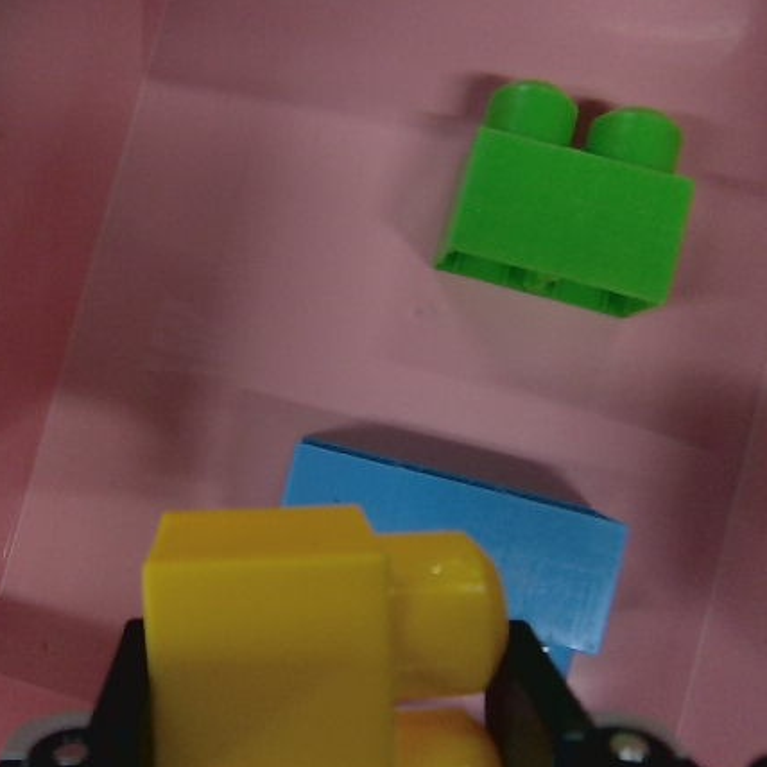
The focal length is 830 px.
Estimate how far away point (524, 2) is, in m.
0.276
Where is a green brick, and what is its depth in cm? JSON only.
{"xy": [565, 223], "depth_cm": 23.8}
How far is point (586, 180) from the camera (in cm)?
23.8
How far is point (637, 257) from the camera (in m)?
0.236
